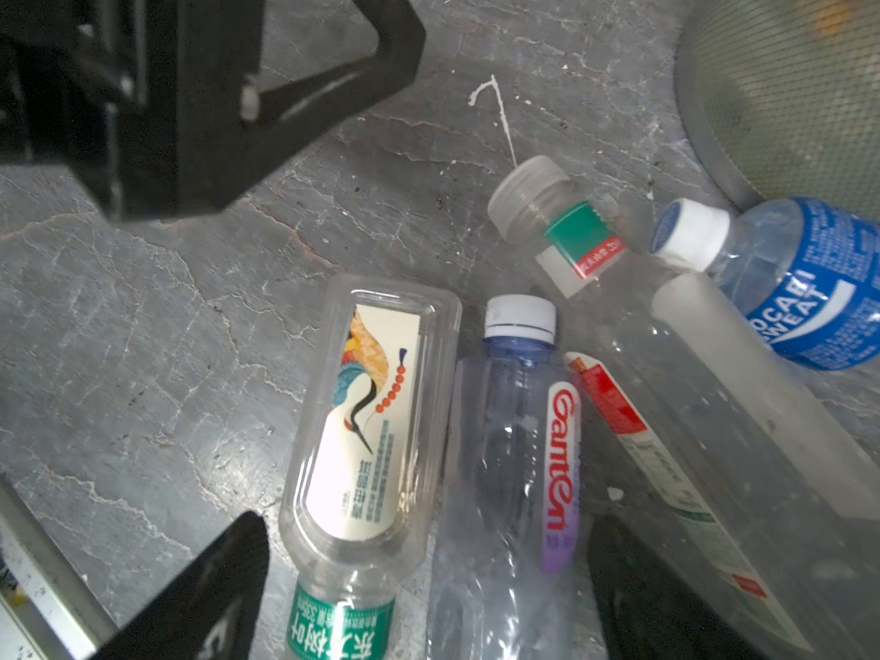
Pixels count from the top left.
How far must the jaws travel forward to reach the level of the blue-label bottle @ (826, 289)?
Roughly 0.079m.
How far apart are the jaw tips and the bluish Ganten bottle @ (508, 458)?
Roughly 0.066m.
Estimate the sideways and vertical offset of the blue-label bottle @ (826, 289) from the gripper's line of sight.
Right by 0.156m / up by 0.020m.
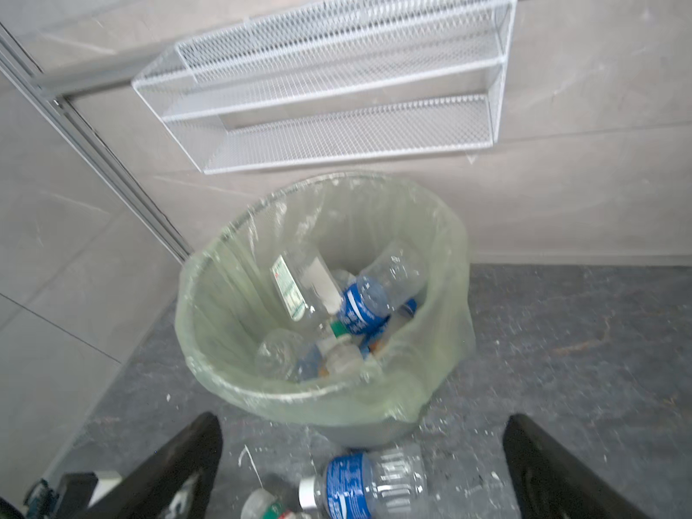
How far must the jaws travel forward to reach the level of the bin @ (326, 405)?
Roughly 0.074m.
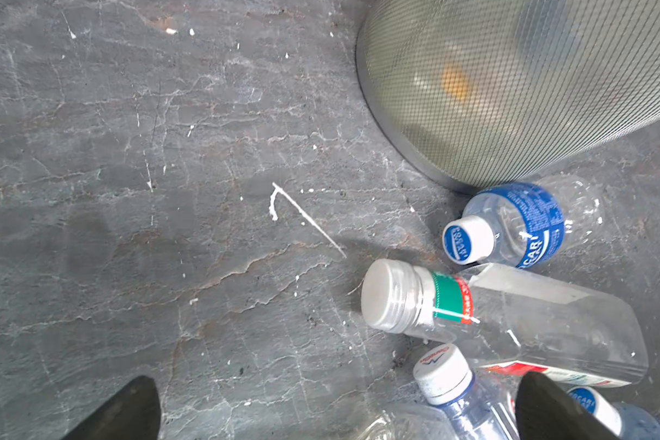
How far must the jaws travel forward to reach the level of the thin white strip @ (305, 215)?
Roughly 0.160m.
